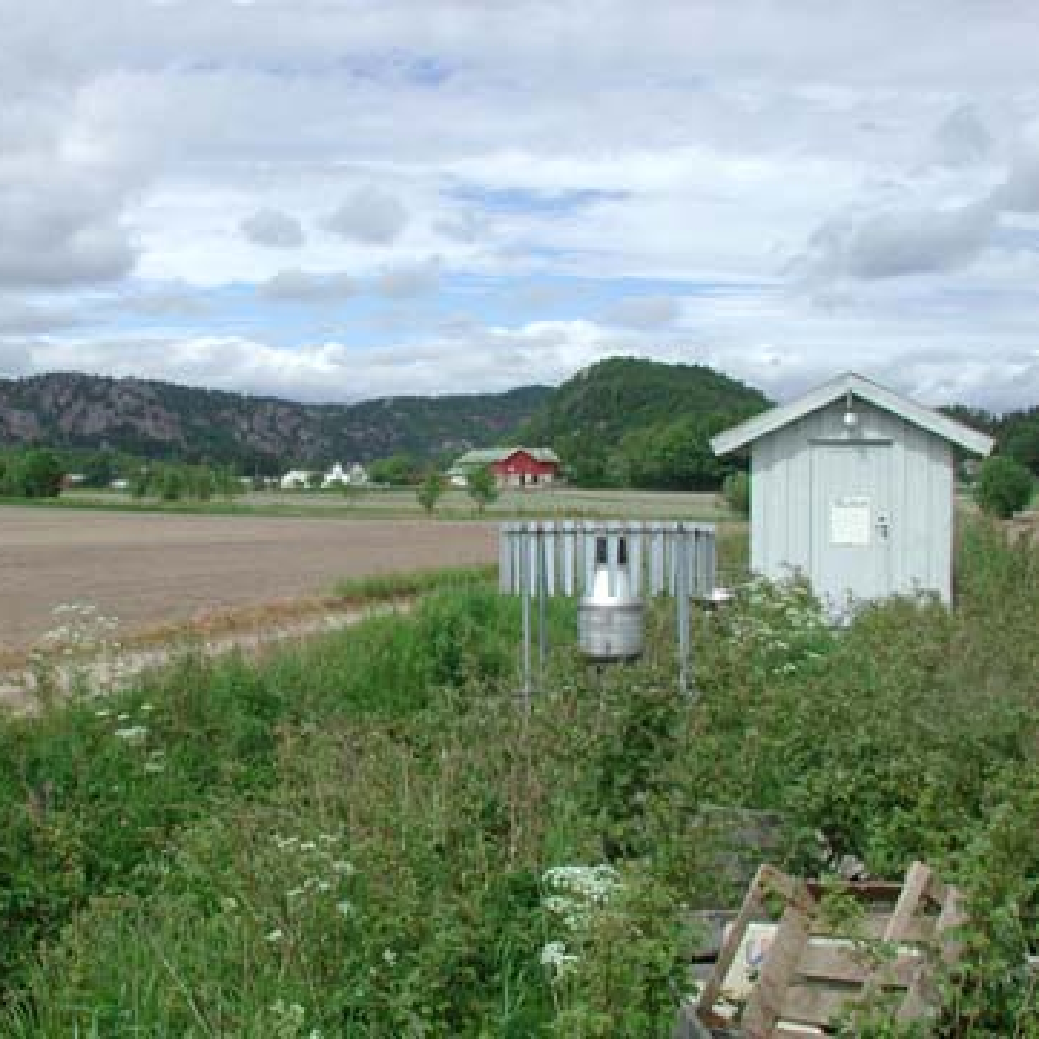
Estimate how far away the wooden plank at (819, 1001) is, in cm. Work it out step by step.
Edge pixels: (786, 992), (859, 996)
Real size ≈ 22.4 cm
Size in pixels = √((859 − 786)² + (996 − 992)²) = 73 px
Focal length ≈ 1590 px
Distance = focal length × real size / size in pixels = 1590 × 22.4 / 73 = 487.9 cm
